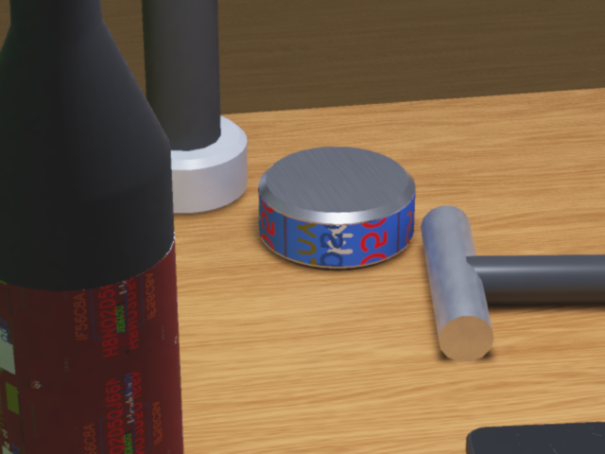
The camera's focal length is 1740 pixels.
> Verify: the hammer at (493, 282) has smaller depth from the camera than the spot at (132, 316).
no
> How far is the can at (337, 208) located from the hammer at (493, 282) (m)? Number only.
0.093
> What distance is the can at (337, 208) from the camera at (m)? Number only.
0.910
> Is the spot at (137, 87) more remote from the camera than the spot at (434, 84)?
no
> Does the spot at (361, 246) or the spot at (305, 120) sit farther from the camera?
spot at (305, 120)
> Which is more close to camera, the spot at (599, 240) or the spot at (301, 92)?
spot at (599, 240)
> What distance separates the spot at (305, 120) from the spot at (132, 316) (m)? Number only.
0.462
